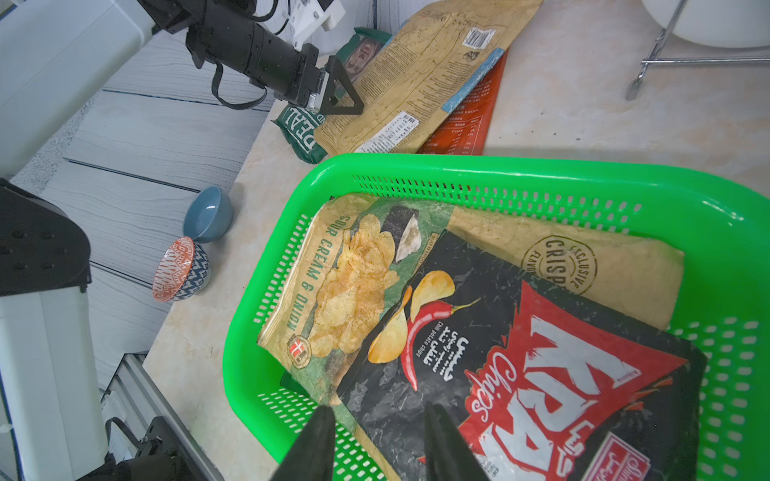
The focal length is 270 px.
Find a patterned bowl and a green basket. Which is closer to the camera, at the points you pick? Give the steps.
Patterned bowl: pixel (172, 271), depth ≈ 50.5 cm
Green basket: pixel (685, 207), depth ≈ 15.0 cm
Depths: 15.0 < 50.5
Answer: green basket
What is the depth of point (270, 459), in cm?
32.3
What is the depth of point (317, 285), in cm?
26.6
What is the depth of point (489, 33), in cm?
33.7
